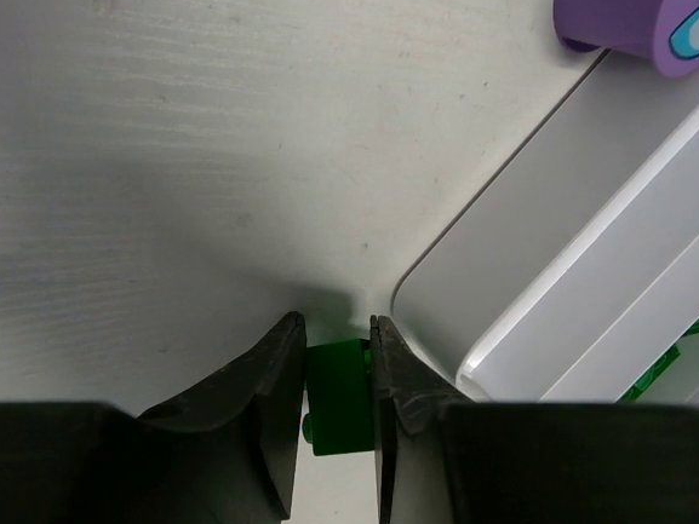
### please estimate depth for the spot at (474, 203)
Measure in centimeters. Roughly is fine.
16 centimeters

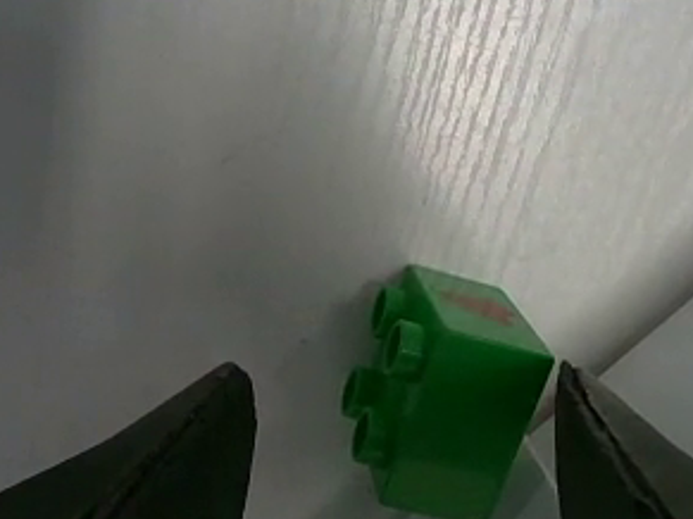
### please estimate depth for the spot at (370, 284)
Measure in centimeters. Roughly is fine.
17 centimeters

